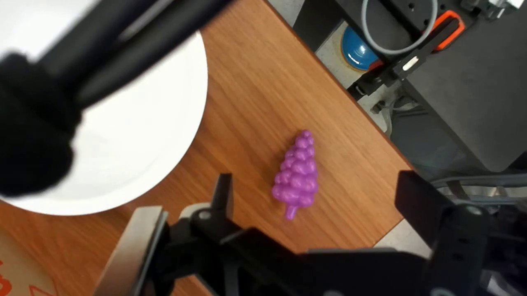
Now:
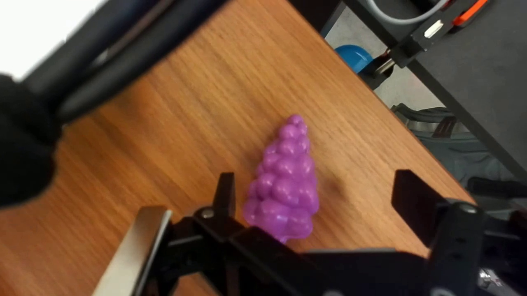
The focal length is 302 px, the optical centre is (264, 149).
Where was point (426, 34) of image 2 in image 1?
[404, 68]
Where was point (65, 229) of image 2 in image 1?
[167, 198]
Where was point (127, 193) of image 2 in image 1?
[201, 177]
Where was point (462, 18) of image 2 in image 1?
[440, 45]
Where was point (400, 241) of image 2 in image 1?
[372, 210]
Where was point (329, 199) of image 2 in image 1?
[327, 182]
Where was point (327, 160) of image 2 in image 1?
[326, 158]
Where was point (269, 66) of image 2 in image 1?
[290, 94]
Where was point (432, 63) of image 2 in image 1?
[415, 78]
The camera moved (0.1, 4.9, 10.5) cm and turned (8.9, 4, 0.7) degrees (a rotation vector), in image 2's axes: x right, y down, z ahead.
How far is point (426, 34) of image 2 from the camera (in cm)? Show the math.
Same point in image 1: (404, 68)
Lens distortion: small
Corrected for the turn = (404, 68) rotated by (-8.9, -4, -0.7) degrees = (375, 117)
Shift in y = 117 - 34 = 83 px
Pixels from centre = 117 - 149 = -32 px
Depth = (focal length × move down - pixels from centre × move ahead) / shift = (302 × 4.9 - (-32) × 10.5) / 83 = (1479.8 - (-336)) / 83 = 1815.8 / 83 = 21.9 cm
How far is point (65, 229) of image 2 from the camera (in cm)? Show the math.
Same point in image 1: (167, 198)
Lens distortion: small
Corrected for the turn = (167, 198) rotated by (-8.9, -4, -0.7) degrees = (140, 251)
Shift in x = 140 - 65 = 75 px
Pixels from centre = 140 - 264 = -124 px
Depth = (focal length × move right - pixels from centre × move ahead) / shift = (302 × 0.1 - (-124) × 10.5) / 75 = (30.2 - (-1302)) / 75 = 1332.2 / 75 = 17.8 cm
